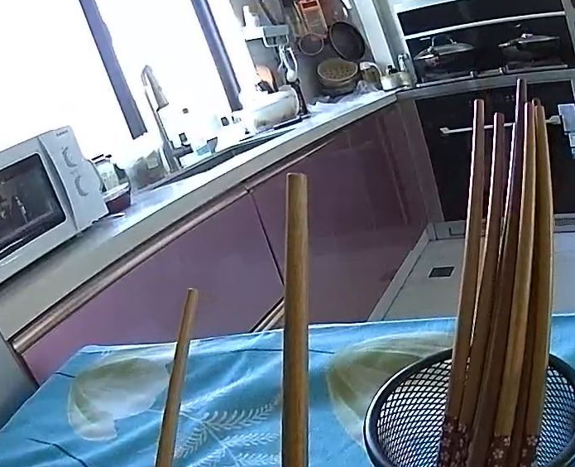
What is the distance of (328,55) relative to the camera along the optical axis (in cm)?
274.2

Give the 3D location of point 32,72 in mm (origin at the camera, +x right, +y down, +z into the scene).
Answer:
(-822, -591, 1497)

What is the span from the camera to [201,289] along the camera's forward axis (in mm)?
1035

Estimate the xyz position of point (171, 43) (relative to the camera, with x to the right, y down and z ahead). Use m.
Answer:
(-0.501, -0.881, 2.147)

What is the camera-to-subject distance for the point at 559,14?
209.8cm

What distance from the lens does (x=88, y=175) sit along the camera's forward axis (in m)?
1.093

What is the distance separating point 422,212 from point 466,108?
563mm

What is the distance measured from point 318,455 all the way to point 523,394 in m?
0.165

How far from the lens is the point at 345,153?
1.802 meters

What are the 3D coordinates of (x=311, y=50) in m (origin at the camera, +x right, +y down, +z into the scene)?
(0.126, -1.023, 2.676)

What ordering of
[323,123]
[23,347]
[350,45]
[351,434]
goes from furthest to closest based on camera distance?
[350,45], [323,123], [23,347], [351,434]

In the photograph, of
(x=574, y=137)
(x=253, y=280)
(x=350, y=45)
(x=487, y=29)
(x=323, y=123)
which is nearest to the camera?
(x=253, y=280)

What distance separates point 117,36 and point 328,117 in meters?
0.897

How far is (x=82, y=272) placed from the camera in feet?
2.635

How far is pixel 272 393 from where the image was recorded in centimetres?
37.0

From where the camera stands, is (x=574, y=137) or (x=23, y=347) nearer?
(x=23, y=347)

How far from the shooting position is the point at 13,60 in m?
1.433

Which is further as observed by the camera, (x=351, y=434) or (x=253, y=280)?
(x=253, y=280)

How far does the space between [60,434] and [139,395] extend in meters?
0.090

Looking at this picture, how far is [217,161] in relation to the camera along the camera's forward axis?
1.656 meters

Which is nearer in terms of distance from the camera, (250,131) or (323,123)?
(323,123)

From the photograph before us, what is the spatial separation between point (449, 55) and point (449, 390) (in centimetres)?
236.8

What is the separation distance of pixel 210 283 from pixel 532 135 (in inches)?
36.33
